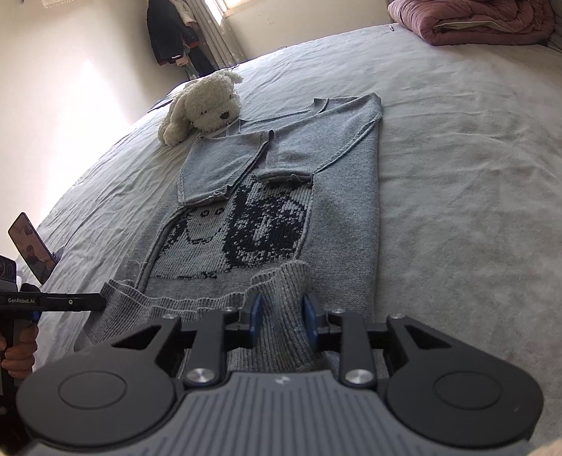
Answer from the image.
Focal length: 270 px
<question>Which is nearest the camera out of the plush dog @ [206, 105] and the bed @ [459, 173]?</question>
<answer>bed</answer>
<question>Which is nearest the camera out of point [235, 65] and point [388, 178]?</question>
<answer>point [388, 178]</answer>
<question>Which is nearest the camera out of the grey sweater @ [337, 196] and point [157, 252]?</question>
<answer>grey sweater @ [337, 196]</answer>
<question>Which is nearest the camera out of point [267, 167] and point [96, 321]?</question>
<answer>point [96, 321]</answer>
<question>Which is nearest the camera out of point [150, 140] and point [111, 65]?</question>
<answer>point [150, 140]</answer>
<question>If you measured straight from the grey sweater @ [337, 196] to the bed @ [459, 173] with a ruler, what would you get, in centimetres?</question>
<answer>11.9</answer>
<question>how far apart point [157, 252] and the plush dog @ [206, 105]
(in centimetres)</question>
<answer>36.2</answer>
